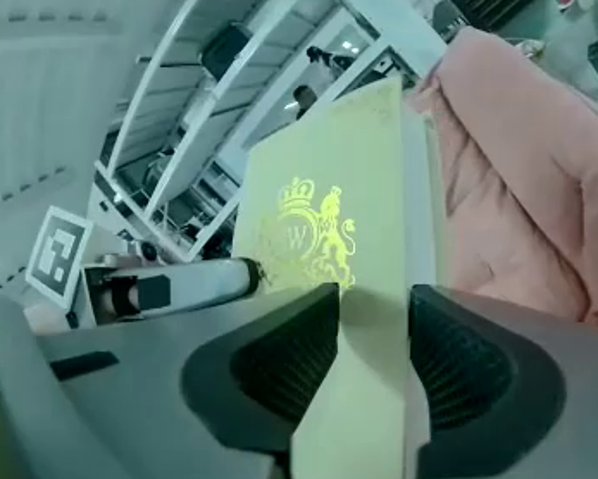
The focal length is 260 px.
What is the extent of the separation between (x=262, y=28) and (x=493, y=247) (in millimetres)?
1217

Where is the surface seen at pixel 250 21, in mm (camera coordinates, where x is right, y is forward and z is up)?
(-428, 1412, 1416)

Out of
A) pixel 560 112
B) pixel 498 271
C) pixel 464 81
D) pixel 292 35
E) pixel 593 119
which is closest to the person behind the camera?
pixel 593 119

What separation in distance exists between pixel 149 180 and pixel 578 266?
2217 mm

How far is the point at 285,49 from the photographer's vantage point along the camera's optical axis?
1.305 m

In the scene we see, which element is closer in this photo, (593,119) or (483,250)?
(593,119)

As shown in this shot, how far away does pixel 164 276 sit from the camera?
0.168 metres

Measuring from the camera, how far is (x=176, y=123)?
206.2cm

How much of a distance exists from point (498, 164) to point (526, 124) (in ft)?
0.291

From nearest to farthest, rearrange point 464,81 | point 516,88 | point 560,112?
point 560,112 → point 516,88 → point 464,81

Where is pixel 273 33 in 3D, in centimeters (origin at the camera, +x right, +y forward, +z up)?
(-17.9, 98.8, 92.2)

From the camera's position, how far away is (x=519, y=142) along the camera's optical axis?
25.5 cm

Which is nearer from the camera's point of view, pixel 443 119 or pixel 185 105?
pixel 443 119

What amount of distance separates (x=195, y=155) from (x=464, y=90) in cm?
173.3

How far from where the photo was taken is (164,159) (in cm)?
179.0

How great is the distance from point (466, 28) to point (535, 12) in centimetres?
329.0

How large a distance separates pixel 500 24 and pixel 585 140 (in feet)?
12.012

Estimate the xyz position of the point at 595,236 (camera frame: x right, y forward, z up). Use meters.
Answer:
(0.331, 0.182, -0.025)

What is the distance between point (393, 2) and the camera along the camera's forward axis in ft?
3.069

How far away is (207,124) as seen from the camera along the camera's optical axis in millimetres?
1415

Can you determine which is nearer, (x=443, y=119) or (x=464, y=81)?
(x=464, y=81)

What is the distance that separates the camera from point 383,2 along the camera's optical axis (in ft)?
3.104

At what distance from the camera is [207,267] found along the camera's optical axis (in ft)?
0.546
